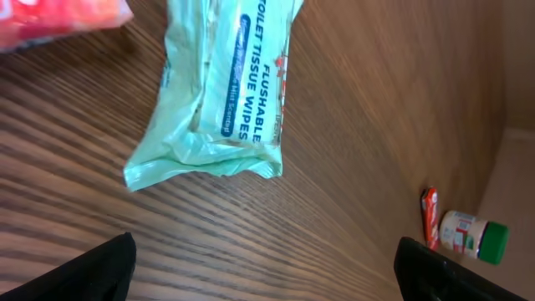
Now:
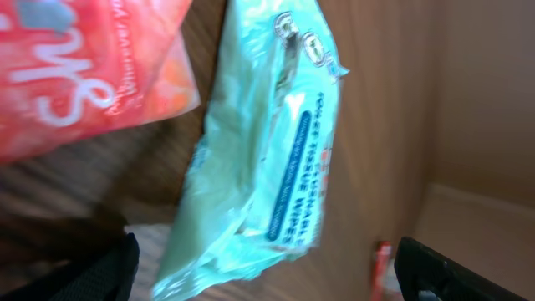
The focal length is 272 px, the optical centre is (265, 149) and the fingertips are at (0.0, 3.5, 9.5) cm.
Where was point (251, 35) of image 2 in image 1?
out of view
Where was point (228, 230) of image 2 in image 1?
[180, 125]
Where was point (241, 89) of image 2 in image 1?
[182, 5]
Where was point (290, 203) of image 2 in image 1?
[239, 101]
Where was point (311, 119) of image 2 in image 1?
[251, 22]
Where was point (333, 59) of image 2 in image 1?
out of view
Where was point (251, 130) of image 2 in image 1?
[195, 40]
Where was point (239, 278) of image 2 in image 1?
[202, 171]
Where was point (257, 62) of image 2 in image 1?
out of view
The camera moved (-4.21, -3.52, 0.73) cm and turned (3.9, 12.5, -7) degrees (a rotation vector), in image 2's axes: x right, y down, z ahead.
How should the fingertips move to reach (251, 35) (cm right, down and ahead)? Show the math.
In image 1: out of view, so can't triangulate
Estimated depth: about 9.9 cm
Right of the camera = (x - centre x) * depth / focal length = (251 - 265) * 9.9 / 272 = -0.5 cm
Down from the camera = (y - centre y) * depth / focal length = (35 - 149) * 9.9 / 272 = -4.1 cm
Offset = (right, down, depth) - fingertips = (-0.5, -4.1, 9.9) - (0.0, 3.5, 9.5) = (-0.5, -7.6, 0.4) cm
Would closing now pinch that exact spot? no
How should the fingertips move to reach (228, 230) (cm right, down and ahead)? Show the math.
In image 1: (180, 125)
Lens distortion: small
Corrected for the turn = (180, 125) rotated by (-3.9, -12.5, 7) degrees = (113, 127)
Parallax in x = 113 - 228 = -115 px
Pixels from centre = 113 - 265 = -152 px
Depth = (focal length * move right - pixels from centre * move ahead) / parallax = (272 * (-4.21) - (-152) * 0.73) / (-115) = (-1145.12 - (-110.96)) / (-115) = -1034.16 / (-115) = 9.0 cm
Right of the camera = (x - centre x) * depth / focal length = (228 - 265) * 9.0 / 272 = -1.2 cm
Down from the camera = (y - centre y) * depth / focal length = (230 - 149) * 9.0 / 272 = 2.7 cm
Offset = (right, down, depth) - fingertips = (-1.2, 2.7, 9.0) - (0.0, 3.5, 9.5) = (-1.2, -0.8, -0.5) cm
Would closing now pinch that exact spot? yes
